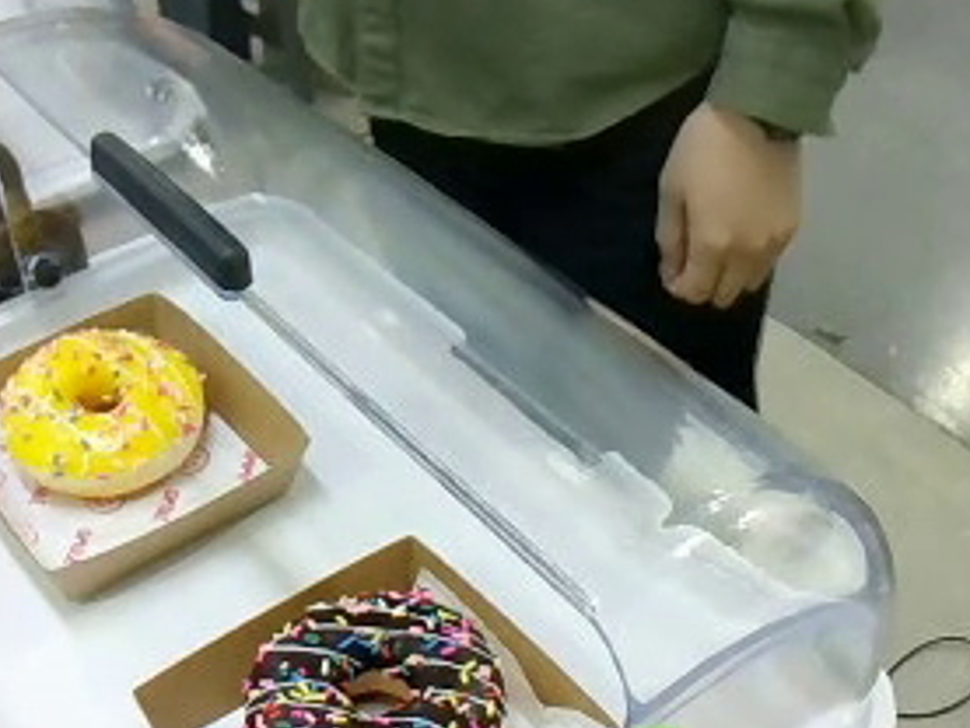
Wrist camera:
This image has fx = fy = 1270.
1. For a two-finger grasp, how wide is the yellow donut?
About 3.6 in.
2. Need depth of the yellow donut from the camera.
Its depth is about 22.8 in.
